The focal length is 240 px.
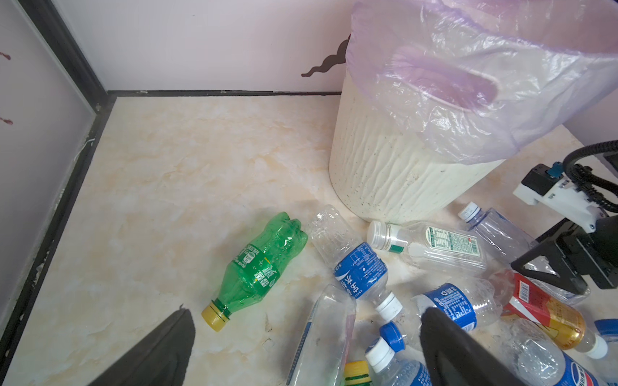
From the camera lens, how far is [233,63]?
1.759 ft

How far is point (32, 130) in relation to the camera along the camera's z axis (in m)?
0.377

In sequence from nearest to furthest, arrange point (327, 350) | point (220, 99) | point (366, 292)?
point (327, 350), point (366, 292), point (220, 99)

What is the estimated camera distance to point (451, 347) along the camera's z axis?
0.078 metres

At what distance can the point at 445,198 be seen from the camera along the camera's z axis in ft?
1.115

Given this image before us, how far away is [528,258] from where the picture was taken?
34.9 cm

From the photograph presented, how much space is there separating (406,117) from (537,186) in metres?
0.262

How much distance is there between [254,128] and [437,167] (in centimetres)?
36.2

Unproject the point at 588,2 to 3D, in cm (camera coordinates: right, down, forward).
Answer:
(30.1, -19.2, 26.1)

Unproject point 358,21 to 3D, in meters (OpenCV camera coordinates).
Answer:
(0.050, -0.162, 0.241)

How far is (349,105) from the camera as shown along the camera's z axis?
1.039ft

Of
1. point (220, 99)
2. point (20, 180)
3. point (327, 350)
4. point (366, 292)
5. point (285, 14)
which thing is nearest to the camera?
point (327, 350)

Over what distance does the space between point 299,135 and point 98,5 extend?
41.5 centimetres

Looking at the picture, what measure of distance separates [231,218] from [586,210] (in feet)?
1.552

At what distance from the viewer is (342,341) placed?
28.9 centimetres

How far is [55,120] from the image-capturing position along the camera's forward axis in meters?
0.422

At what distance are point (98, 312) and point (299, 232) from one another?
272 millimetres

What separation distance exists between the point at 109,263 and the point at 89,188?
13.6cm

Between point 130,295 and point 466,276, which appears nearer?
point 130,295

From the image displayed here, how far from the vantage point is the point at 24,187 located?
0.360 metres

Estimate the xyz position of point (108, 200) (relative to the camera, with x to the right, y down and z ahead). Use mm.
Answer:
(-321, 10, 382)

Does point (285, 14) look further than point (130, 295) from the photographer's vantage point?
Yes

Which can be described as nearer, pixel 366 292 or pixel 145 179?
pixel 366 292
